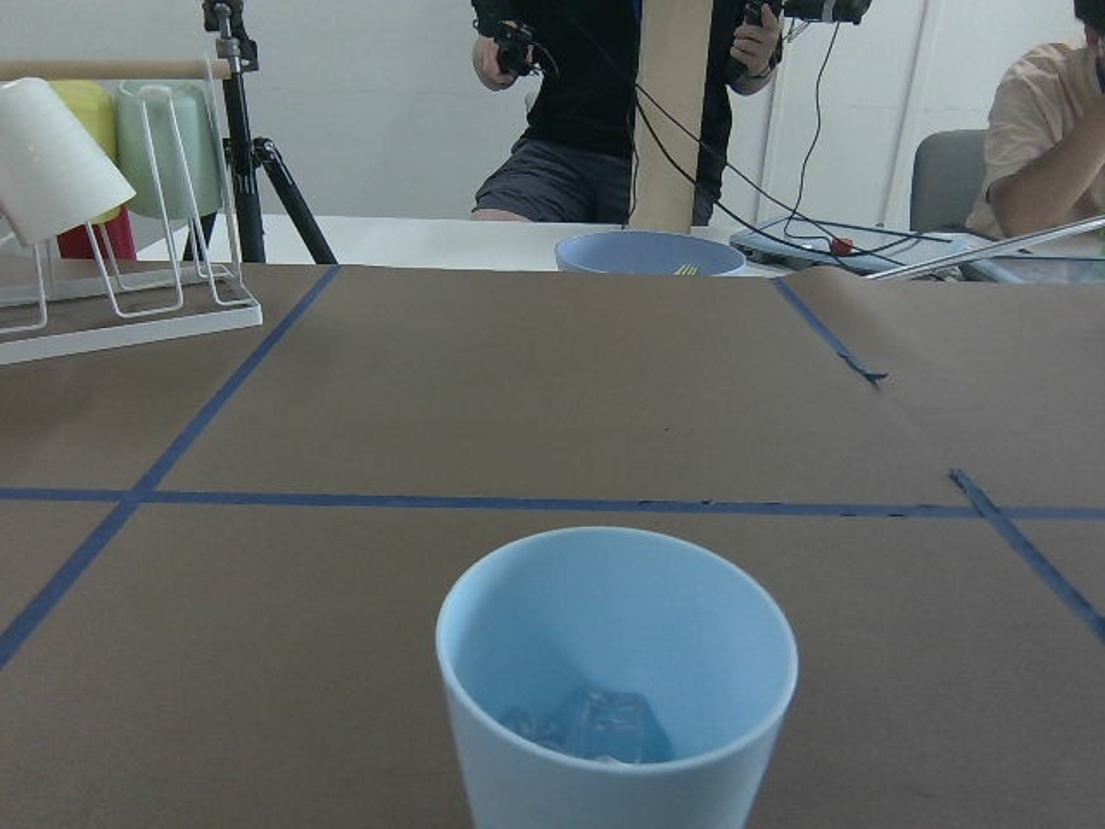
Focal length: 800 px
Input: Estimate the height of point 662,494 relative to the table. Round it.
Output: 0 cm.
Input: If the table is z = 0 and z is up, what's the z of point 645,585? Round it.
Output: 7 cm.
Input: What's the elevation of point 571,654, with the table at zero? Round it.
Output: 5 cm.
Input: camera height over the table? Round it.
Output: 20 cm.
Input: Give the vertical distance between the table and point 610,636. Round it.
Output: 6 cm.
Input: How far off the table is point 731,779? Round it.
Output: 7 cm.
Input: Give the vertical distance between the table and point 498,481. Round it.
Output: 0 cm.
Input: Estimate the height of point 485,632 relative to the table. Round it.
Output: 7 cm.
